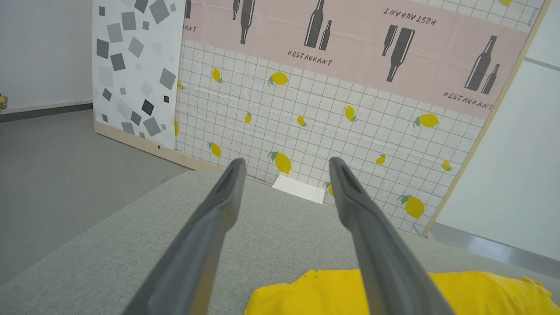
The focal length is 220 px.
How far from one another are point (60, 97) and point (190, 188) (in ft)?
5.128

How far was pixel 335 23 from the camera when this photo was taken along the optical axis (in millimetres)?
765

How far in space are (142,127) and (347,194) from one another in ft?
4.192

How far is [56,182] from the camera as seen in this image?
0.815 meters

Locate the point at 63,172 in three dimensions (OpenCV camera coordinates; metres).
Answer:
(-0.910, 0.099, 0.877)

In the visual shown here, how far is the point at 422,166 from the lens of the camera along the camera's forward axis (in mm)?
830

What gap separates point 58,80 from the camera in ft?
4.149

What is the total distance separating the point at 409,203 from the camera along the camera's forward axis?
2.897 ft

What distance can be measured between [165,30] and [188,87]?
0.255 meters

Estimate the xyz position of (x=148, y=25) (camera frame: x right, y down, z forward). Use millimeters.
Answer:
(-571, -553, 935)

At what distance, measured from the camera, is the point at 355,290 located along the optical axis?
25.8 centimetres

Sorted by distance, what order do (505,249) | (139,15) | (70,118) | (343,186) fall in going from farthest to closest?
(70,118)
(505,249)
(139,15)
(343,186)

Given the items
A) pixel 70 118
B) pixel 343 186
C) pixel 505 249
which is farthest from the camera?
pixel 70 118

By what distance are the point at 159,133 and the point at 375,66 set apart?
1043 millimetres

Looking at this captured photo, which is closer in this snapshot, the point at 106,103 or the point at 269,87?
the point at 269,87

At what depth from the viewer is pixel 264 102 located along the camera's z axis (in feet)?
3.009

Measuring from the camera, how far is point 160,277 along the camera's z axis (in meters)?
0.058

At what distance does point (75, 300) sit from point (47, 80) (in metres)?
1.642

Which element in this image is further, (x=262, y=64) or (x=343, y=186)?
(x=262, y=64)

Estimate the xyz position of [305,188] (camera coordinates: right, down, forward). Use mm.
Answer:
(126, 172, 946)

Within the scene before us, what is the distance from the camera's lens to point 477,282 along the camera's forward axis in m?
0.283
